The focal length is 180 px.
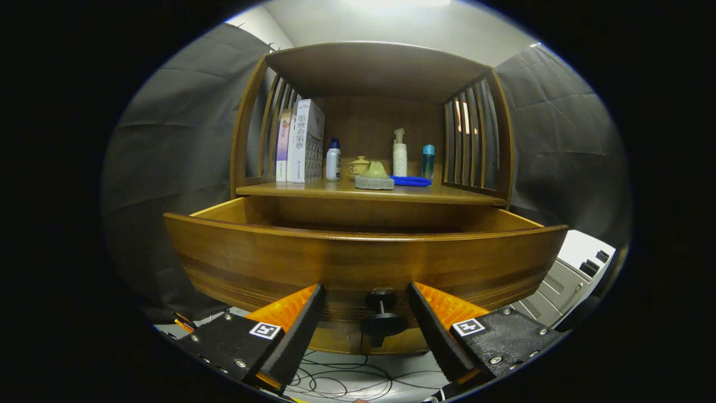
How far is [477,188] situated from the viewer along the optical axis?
39.6cm

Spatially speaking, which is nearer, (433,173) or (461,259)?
(461,259)

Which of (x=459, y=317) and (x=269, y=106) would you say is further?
(x=269, y=106)

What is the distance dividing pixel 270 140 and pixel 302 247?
417mm

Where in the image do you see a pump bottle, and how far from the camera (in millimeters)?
[399,154], 531 millimeters

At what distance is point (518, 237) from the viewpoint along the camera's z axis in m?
0.13

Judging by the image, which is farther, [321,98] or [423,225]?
[321,98]

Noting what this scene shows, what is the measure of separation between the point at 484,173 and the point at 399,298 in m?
0.40

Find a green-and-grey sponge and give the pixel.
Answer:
[375, 176]

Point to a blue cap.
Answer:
[334, 143]

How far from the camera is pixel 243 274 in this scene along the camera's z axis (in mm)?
142

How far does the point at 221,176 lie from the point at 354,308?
3.193 ft

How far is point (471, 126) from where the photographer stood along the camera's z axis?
1.294 feet

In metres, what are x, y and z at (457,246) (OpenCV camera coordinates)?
(0.076, 0.035, 0.132)

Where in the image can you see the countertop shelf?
[313, 190]

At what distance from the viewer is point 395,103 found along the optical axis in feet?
1.85

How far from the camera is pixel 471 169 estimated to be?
42.2 cm

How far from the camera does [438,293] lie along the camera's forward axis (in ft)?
0.38

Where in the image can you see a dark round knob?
[382,319]

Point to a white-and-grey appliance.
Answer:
[570,274]

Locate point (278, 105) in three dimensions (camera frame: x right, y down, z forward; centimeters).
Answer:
(-23.6, -33.1, 39.3)

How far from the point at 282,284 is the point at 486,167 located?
0.49 m

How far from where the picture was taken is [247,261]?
137 millimetres
